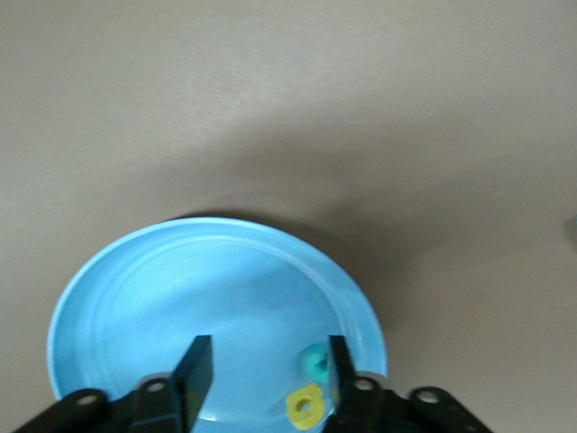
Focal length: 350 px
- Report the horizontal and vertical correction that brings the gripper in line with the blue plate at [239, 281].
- Move 0.8 inches to the left and 0.8 inches up.
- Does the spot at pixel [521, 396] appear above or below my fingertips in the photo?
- In the photo, the spot at pixel [521, 396] is below the fingertips.
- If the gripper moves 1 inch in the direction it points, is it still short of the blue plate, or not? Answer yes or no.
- Yes.
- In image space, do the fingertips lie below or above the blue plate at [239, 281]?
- The fingertips appear below the blue plate at [239, 281] in the camera image.
